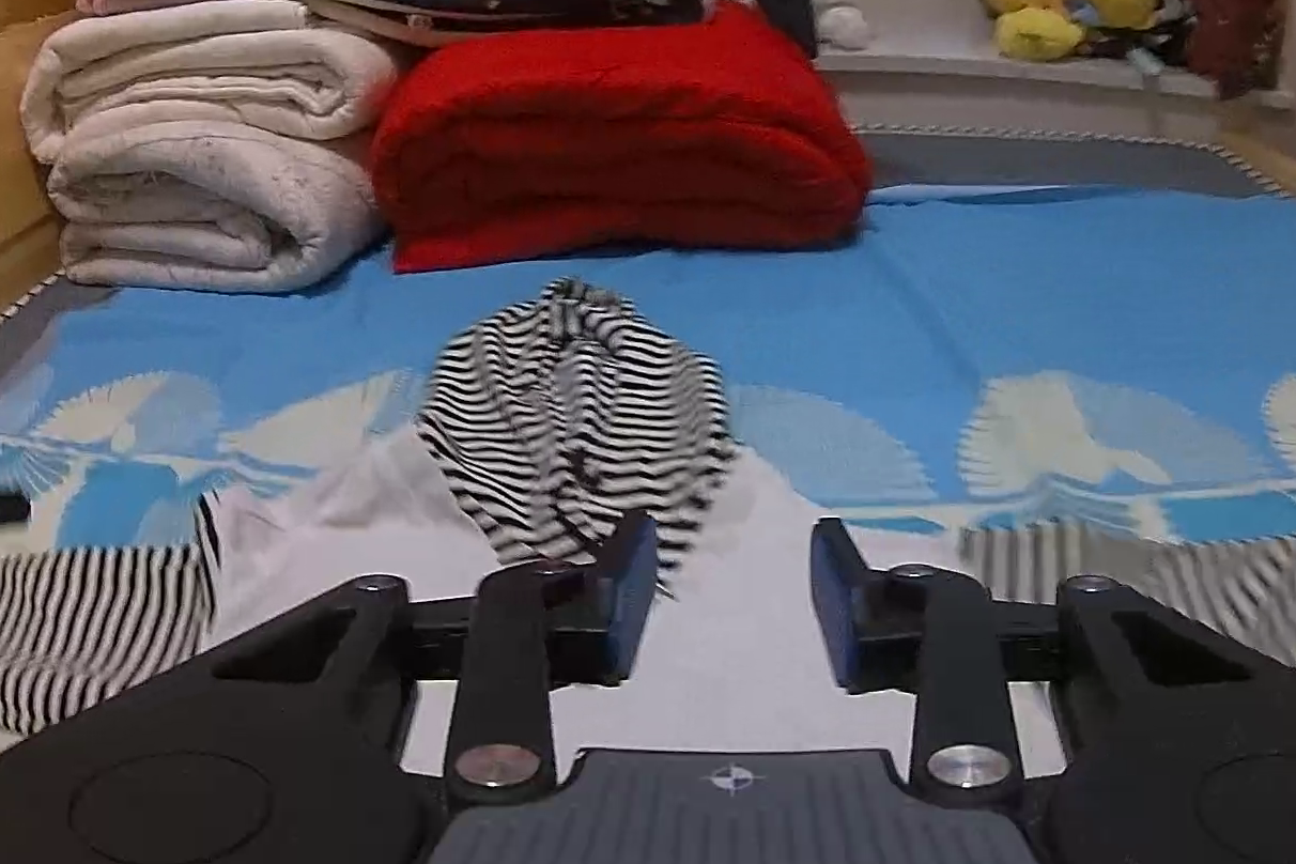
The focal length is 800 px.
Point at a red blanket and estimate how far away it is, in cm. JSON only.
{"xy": [537, 142], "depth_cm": 83.1}
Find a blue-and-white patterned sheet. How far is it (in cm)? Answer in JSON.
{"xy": [1155, 365], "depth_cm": 68.0}
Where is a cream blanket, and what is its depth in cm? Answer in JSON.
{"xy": [270, 65], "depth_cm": 82.9}
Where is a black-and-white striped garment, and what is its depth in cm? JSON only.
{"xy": [560, 418], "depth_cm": 61.9}
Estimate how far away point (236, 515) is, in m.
0.461
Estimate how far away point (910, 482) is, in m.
0.561
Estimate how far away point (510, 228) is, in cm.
90.2
